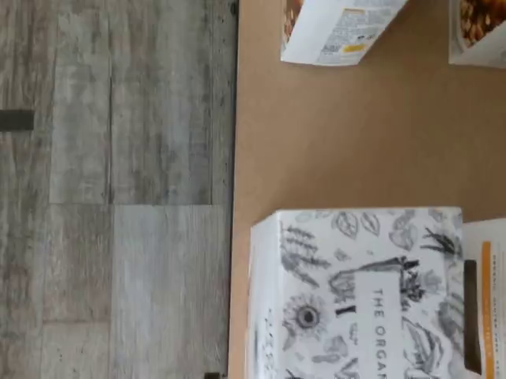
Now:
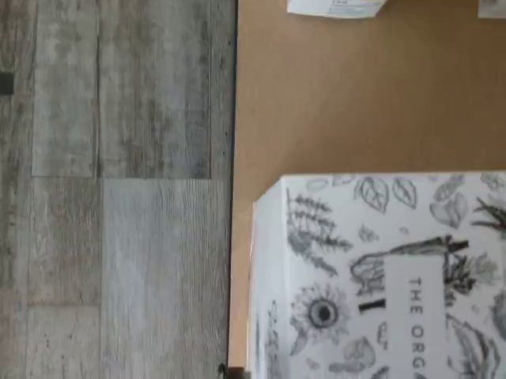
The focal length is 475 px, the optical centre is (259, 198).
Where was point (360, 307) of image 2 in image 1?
[336, 312]
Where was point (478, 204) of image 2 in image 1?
[426, 232]
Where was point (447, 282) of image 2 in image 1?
[402, 292]
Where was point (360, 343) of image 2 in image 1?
[336, 339]
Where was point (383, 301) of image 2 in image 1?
[353, 307]
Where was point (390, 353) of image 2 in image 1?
[359, 347]
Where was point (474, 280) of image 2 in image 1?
[424, 291]
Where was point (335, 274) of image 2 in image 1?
[317, 286]
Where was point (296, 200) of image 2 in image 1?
[288, 229]
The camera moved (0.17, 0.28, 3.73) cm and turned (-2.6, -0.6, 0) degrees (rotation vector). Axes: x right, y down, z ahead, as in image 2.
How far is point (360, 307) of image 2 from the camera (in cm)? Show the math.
Match in image 1: (336, 312)
Lens distortion: small
Corrected for the turn = (336, 312) rotated by (2.6, 0.6, 0) degrees = (340, 290)
Parallax in x = 340 - 360 = -20 px
Pixels from centre = 340 - 259 = 81 px
Depth = (focal length · move right - pixels from centre · move ahead) / parallax = (475 · 0.17 - 81 · 3.73) / (-20) = (80.75 - 302.13) / (-20) = -221.38 / (-20) = 11.1 cm
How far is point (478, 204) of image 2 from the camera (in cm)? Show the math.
Match in image 1: (426, 232)
Lens distortion: small
Corrected for the turn = (426, 232) rotated by (2.6, 0.6, 0) degrees = (431, 210)
Parallax in x = 431 - 478 = -47 px
Pixels from centre = 431 - 259 = 172 px
Depth = (focal length · move right - pixels from centre · move ahead) / parallax = (475 · 0.17 - 172 · 3.73) / (-47) = (80.75 - 641.56) / (-47) = -560.81 / (-47) = 11.9 cm
